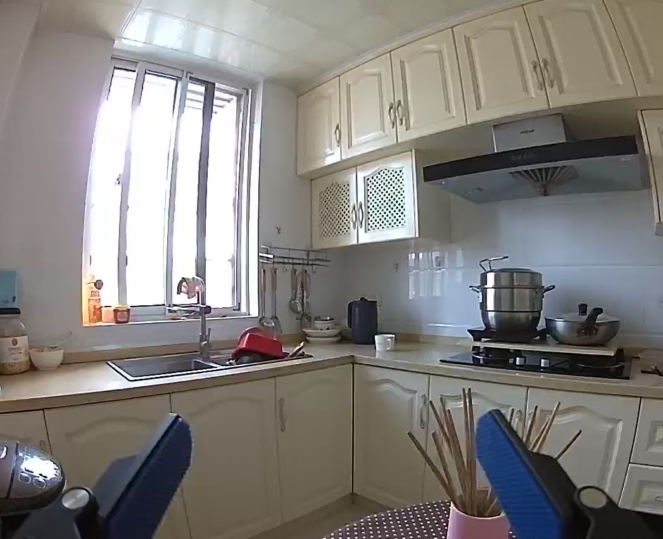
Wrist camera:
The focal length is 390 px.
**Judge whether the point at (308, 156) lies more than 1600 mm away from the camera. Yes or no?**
yes

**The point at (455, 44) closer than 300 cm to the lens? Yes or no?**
yes

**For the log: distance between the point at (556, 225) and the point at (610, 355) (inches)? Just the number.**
29.8

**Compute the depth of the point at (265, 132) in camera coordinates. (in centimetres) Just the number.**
216.9

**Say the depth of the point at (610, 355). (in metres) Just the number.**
1.049

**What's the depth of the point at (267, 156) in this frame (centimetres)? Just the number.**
217.3

